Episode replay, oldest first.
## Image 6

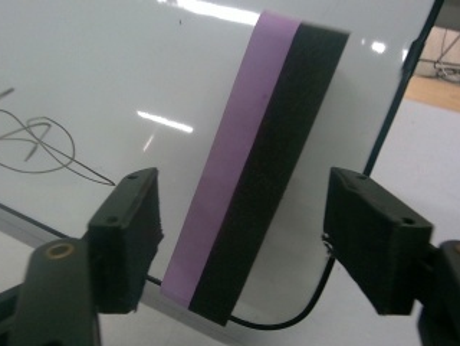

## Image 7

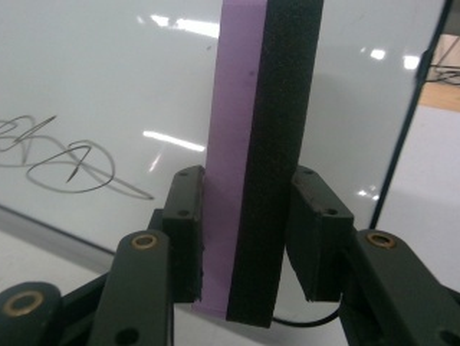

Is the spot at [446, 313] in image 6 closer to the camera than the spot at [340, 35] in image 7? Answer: yes
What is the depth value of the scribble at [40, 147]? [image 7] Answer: 20.4 centimetres
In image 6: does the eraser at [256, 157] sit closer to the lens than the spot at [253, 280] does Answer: yes
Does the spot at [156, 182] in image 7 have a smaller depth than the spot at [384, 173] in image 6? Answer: yes
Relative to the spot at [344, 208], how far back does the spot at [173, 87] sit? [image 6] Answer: 6.0 centimetres
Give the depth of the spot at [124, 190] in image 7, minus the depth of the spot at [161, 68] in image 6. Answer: 3.4 centimetres
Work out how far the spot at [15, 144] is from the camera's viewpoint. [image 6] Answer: 18.4 centimetres
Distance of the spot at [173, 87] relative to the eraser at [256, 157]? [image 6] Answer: 6.5 centimetres
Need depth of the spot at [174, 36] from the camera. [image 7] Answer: 17.3 centimetres
